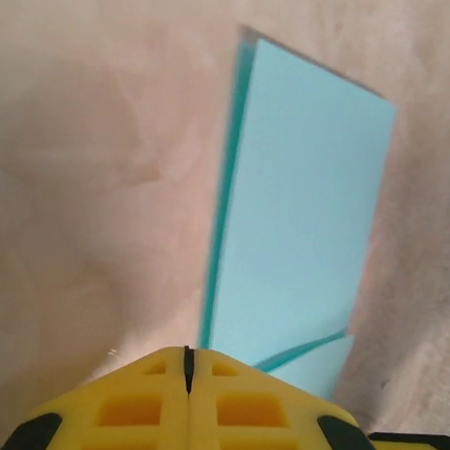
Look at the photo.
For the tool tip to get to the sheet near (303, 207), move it 1.5 inches to the right, 0.5 inches up and 2.4 inches forward.
